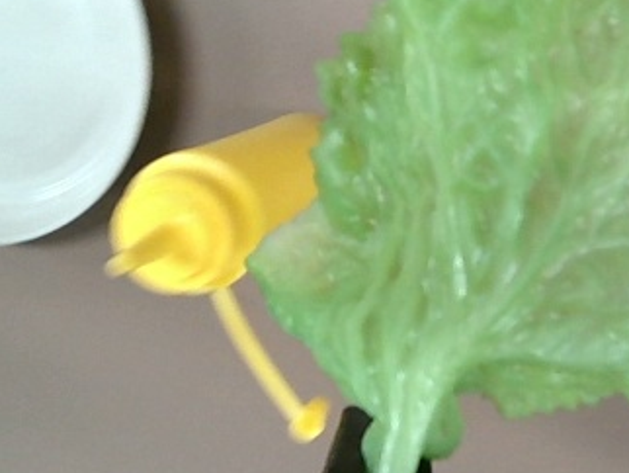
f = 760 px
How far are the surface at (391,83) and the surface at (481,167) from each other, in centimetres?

They're about 2.0 centimetres apart.

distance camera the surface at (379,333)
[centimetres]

I'd say 12.9 centimetres.

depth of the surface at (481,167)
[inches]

I'd estimate 4.6 inches.

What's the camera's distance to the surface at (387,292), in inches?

It's roughly 5.0 inches from the lens.

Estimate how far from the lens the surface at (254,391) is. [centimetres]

43.3 centimetres.

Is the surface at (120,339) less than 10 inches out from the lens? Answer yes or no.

no

